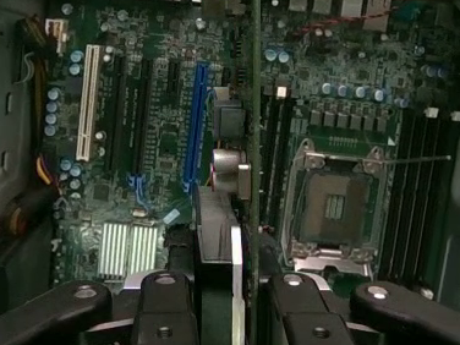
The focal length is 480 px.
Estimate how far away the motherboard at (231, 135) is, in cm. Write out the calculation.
Real span: about 27.9 cm
Opposite edges: (43, 141), (405, 131)
Apparent span = sqrt((405 - 43)^2 + (141 - 131)^2) = 362 px
Depth = focal length * real span / apparent span = 480 * 27.9 / 362 = 37.0 cm
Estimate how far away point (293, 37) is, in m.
0.37
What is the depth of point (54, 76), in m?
0.36
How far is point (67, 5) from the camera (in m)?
0.36
